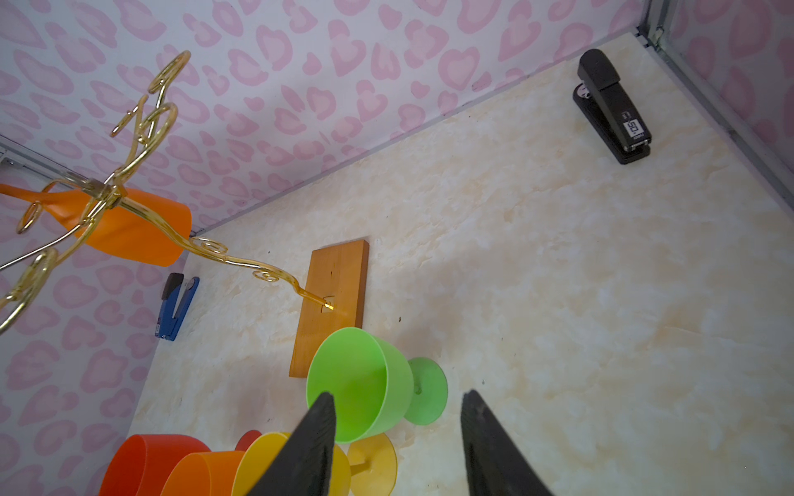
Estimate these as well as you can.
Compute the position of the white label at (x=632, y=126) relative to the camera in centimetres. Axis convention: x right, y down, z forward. (28.9, -14.0, 33.6)
